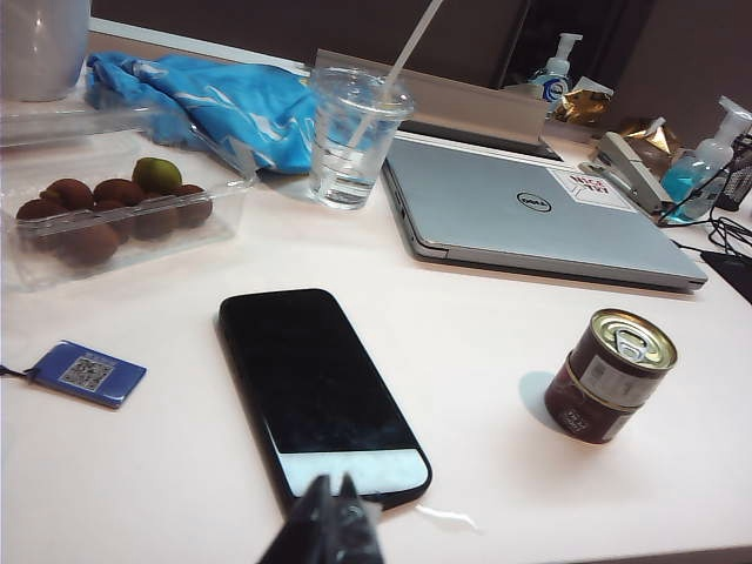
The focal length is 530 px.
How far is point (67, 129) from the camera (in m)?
0.474
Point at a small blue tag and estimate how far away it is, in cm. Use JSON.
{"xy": [88, 371], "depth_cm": 28.9}
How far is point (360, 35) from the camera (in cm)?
76.4
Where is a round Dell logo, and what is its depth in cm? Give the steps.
Location: (535, 203)
Endpoints: (516, 195), (552, 209)
Span in the image = √((552 − 516)² + (209 − 195)²) = 39 px
Actual span ≈ 4.2 cm
Depth = focal length × actual span / span in the image = 530 × 4.2 / 39 = 57.1 cm
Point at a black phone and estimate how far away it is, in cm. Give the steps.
Location: (319, 394)
Endpoints: (250, 426), (380, 378)
Span in the image = √((380 − 250)² + (426 − 378)²) = 139 px
Actual span ≈ 8.3 cm
Depth = focal length × actual span / span in the image = 530 × 8.3 / 139 = 31.6 cm
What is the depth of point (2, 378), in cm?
27.7
